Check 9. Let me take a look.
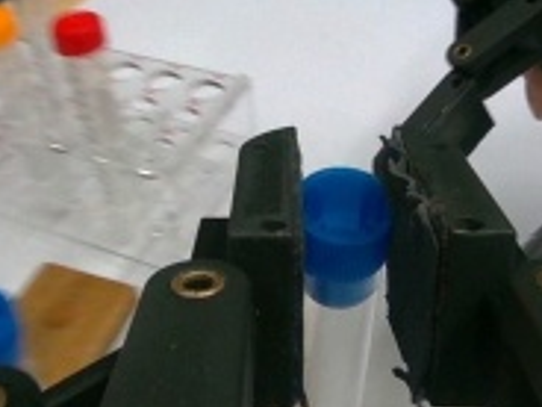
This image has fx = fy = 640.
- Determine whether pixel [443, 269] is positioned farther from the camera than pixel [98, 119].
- no
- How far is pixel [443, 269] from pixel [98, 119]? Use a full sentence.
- Pixel [443, 269] and pixel [98, 119] are 22.4 cm apart.
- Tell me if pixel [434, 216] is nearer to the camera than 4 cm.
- no
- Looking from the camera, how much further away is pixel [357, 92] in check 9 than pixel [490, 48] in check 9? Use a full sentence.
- How much farther pixel [357, 92] in check 9 is than pixel [490, 48] in check 9 from the camera: 24.2 cm.
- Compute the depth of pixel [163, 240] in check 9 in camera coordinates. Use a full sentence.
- Along the camera's viewing axis, pixel [163, 240] in check 9 is 32.8 cm out.
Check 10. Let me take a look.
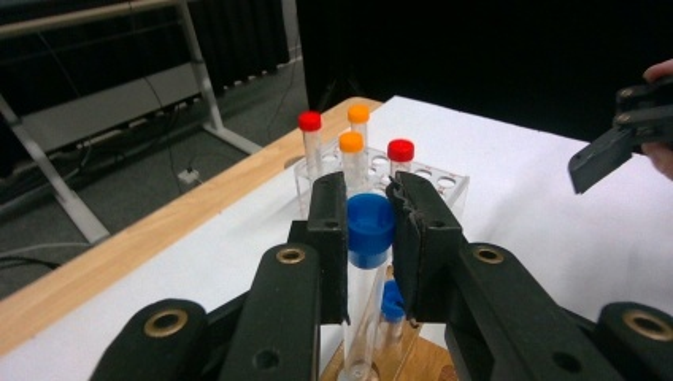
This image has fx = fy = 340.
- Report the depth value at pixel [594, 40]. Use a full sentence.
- The depth of pixel [594, 40] is 73.1 cm.
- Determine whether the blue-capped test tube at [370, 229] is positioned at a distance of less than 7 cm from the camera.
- no
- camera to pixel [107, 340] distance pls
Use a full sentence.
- Relative to the camera, pixel [107, 340] sits at a depth of 29.1 cm.
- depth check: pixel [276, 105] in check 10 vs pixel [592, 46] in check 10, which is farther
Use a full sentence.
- Of pixel [276, 105] in check 10 and pixel [592, 46] in check 10, the camera is farther from pixel [276, 105] in check 10.
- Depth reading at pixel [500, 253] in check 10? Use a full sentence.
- The estimated depth of pixel [500, 253] in check 10 from the camera is 7.2 cm.
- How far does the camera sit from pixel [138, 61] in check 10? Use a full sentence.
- Seen from the camera, pixel [138, 61] in check 10 lies at a depth of 179.0 cm.
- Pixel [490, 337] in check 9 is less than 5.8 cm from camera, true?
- no
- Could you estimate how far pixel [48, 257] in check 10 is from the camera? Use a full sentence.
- By my estimate, pixel [48, 257] in check 10 is 122.9 cm from the camera.
